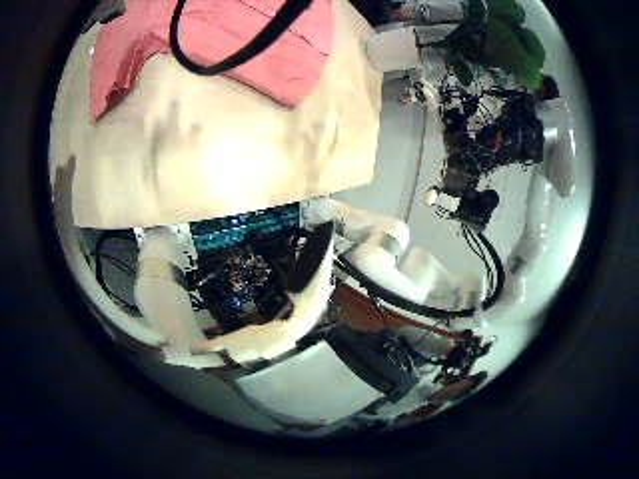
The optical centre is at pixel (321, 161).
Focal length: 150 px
I'd like to know the distance between point (376, 68) and point (388, 114). No need to be exact. Reply in plain English. Answer: 57 cm
I'd like to know the distance between point (402, 268) and point (400, 248). No need to be exact. Reply in plain English. Answer: 4 cm
I'd like to know the distance between point (350, 284) and point (374, 74). No need to be exact. Reply in plain English. Answer: 177 cm
How far is point (374, 74) from where the picture was taken? No need to be exact. Reply in plain English. Answer: Roughly 61 cm from the viewpoint.
How far is point (402, 268) from where the picture was taken? No need to be exact. Reply in plain English. Answer: Roughly 24 cm from the viewpoint.
What distance separates point (400, 248) from the camera? No need to be exact. Reply in plain English. Answer: Depth: 27 cm.
